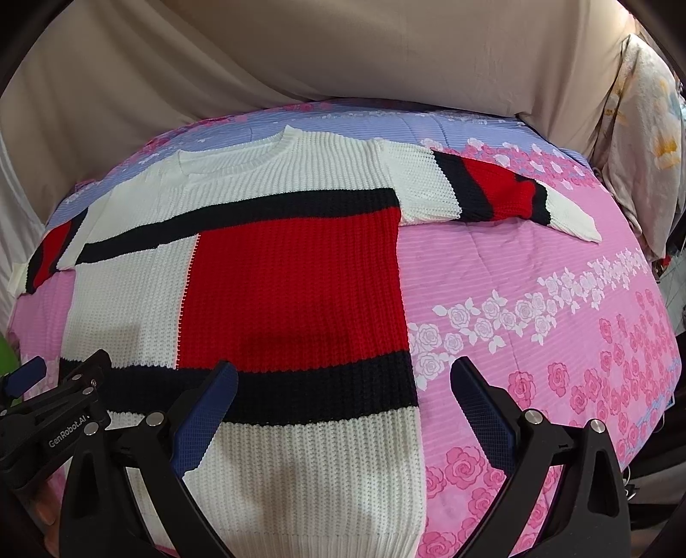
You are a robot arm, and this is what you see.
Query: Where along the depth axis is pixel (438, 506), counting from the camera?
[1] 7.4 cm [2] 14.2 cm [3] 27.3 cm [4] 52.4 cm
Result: [2]
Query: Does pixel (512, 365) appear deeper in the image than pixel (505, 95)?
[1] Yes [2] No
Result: [2]
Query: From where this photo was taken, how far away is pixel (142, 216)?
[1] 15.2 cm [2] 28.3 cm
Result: [2]
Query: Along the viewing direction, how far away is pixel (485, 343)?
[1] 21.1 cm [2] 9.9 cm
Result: [1]
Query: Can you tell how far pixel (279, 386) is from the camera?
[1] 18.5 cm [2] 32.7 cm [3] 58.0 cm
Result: [1]
